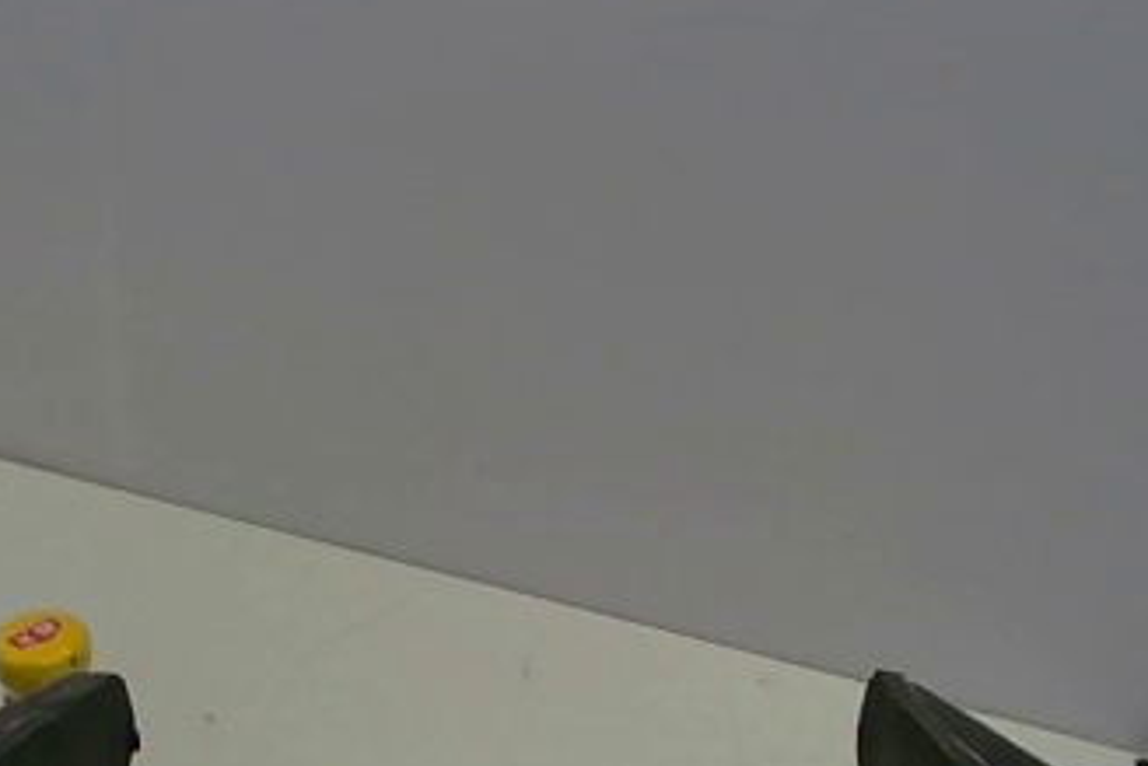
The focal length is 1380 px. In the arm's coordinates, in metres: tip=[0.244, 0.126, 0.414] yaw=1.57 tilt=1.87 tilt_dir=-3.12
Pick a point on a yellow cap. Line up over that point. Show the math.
Yellow cap: pixel (43, 645)
Going straight down, the gripper lands: below the picture
Offset right in the picture ≈ -0.156 m
Offset up in the picture ≈ 0.257 m
Picture right, in the arm's axes = (cos(yaw), sin(yaw)) = (cos(1.57), sin(1.57)) = (0.001, 1.000)
Picture up, in the arm's axes = (-sin(yaw), cos(yaw)) = (-1.000, 0.001)
Move = offset right × picture right + offset up × picture up = -0.156 × (0.001, 1.000) + 0.257 × (-1.000, 0.001) = (-0.257, -0.156) m
New position = tip + move = (0.244, 0.126) + (-0.257, -0.156) = (-0.013, -0.030) m
Distance to move = √((-0.257)² + (-0.156)²) = 0.301 m
Lined up already (within 0.02 m)? 0.301 ≥ 0.02, so no
